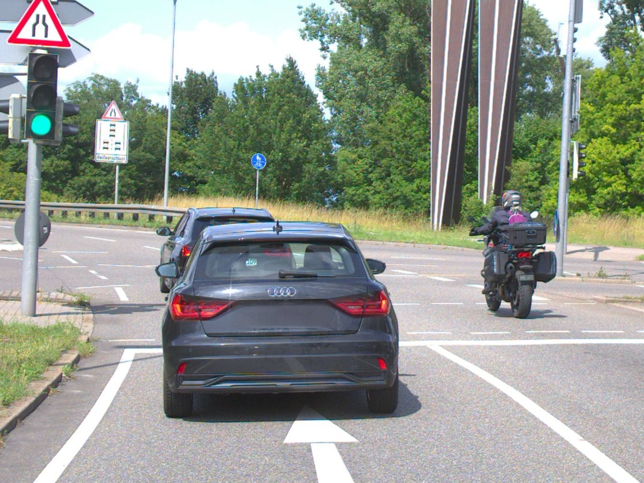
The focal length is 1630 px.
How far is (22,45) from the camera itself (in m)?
21.1

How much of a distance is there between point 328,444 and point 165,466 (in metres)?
1.31

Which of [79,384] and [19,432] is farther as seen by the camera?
[79,384]

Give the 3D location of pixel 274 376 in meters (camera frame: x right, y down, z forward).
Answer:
(-0.32, 0.91, 11.08)

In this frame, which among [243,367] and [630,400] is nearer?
[243,367]

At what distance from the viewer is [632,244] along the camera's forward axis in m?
54.7

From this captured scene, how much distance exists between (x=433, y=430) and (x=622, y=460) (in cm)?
179

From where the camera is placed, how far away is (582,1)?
34.0 meters

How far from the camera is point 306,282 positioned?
11233 mm

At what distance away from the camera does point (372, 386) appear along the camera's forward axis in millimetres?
11200

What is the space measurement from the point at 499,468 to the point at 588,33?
2554 centimetres

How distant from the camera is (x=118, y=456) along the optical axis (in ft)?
33.1

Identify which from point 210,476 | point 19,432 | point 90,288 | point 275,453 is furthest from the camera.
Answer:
point 90,288

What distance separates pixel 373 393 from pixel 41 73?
36.7ft

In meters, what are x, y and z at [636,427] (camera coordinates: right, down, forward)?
(2.19, 1.29, 11.32)

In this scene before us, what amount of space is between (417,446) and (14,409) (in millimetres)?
3092

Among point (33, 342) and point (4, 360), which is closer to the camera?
point (4, 360)

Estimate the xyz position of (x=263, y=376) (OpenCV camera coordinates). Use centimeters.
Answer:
(-40, 91, 1110)

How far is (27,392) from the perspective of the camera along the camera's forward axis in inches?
491

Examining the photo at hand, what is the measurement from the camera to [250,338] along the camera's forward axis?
11134 millimetres

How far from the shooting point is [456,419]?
1168 centimetres

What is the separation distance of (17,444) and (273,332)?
6.09 feet

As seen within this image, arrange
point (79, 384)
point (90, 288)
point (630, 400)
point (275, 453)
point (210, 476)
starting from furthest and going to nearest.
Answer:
1. point (90, 288)
2. point (79, 384)
3. point (630, 400)
4. point (275, 453)
5. point (210, 476)
